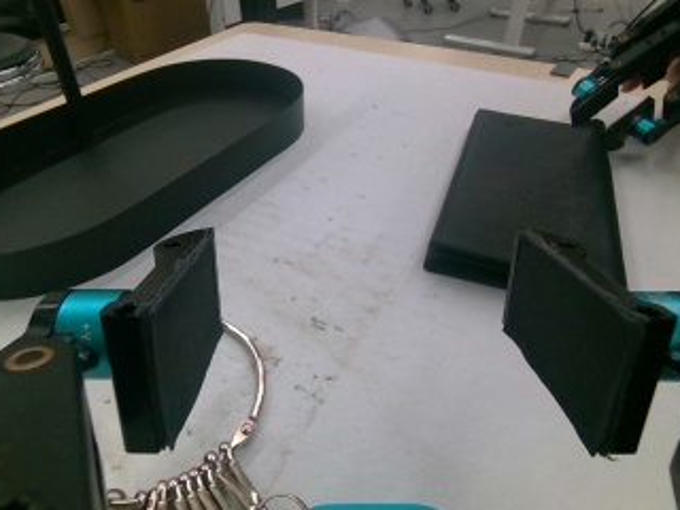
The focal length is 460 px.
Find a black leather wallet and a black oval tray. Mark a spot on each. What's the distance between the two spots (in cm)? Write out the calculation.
Black leather wallet: pixel (530, 181), depth: about 29.2 cm
Black oval tray: pixel (37, 207), depth: about 30.0 cm
Gap across the image: about 31.9 cm
Depth gap = 30.0 - 29.2 = 0.8 cm
Distance = sqrt(gap across the image^2 + depth gap^2) = sqrt(31.9^2 + 0.8^2) = 31.9 cm
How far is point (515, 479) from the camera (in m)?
0.164
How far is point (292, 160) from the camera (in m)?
0.340
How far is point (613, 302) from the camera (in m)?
0.074
